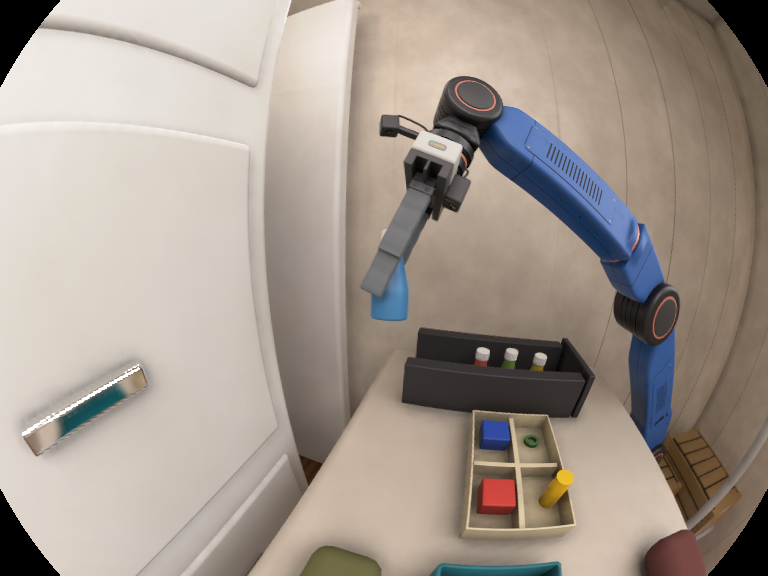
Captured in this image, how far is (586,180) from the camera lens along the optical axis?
0.883ft

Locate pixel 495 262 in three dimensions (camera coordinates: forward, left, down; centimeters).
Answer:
(70.6, -32.2, -7.4)

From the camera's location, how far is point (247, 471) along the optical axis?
0.291 meters

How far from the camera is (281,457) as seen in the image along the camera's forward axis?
0.380 metres

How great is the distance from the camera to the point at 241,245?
0.276 meters

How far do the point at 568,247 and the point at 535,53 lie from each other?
0.639m

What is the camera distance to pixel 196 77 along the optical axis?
0.156 meters

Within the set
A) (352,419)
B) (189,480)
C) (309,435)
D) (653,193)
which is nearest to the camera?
(189,480)

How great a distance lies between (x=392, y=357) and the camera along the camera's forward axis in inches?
24.78

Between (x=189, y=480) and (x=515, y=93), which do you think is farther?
(x=515, y=93)

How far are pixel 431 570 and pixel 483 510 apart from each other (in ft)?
0.325

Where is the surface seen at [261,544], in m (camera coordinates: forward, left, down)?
(0.273, 0.225, 0.471)

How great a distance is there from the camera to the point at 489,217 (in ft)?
2.228

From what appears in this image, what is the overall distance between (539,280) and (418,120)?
59.4 cm

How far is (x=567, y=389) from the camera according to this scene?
0.362 meters

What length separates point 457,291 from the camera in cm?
75.9

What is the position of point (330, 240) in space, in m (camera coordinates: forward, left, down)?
(0.659, 0.139, -0.123)

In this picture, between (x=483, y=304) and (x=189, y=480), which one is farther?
(x=483, y=304)

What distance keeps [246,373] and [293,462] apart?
265 millimetres

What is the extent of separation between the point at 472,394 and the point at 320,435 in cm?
72.0

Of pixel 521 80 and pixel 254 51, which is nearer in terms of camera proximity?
pixel 254 51

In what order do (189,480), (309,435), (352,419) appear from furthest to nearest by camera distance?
(309,435)
(352,419)
(189,480)

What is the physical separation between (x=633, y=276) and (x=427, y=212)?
35.7cm
